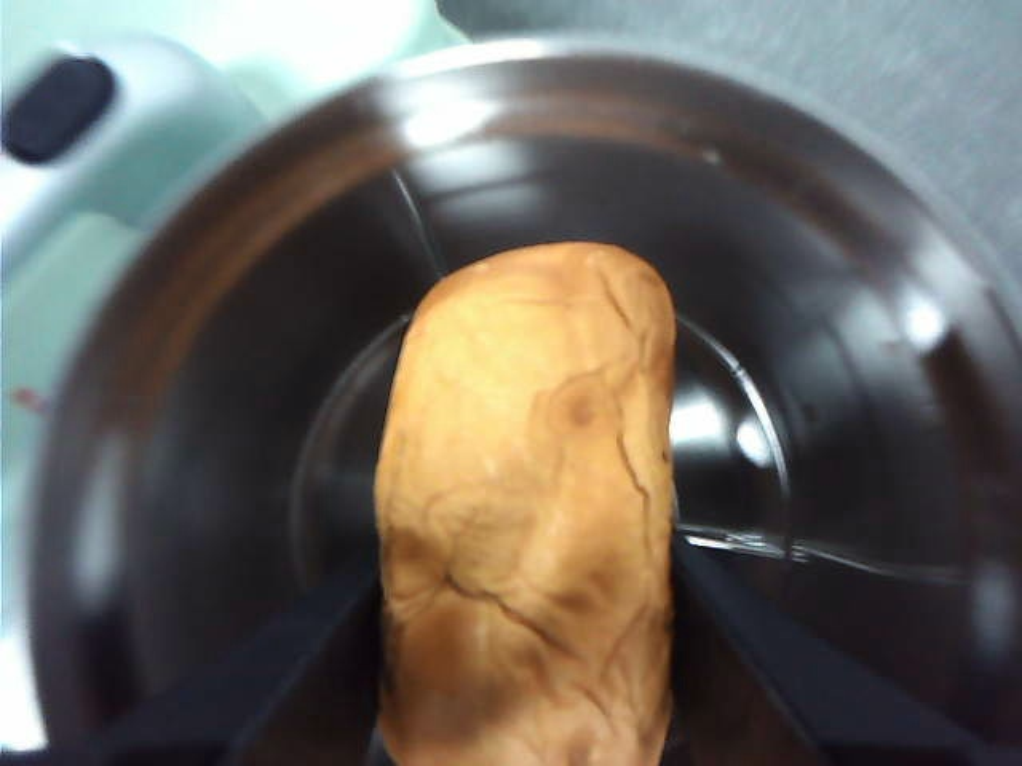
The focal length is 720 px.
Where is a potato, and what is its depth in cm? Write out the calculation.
Pixel: (526, 513)
Opposite edges: (376, 504), (674, 504)
Span in the image = 674 - 376 = 298 px
True span ~ 4.2 cm
Depth = focal length * true span / span in the image = 720 * 4.2 / 298 = 10.1 cm
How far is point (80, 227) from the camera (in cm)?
15.0
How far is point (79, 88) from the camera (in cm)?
12.1
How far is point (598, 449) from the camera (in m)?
0.10
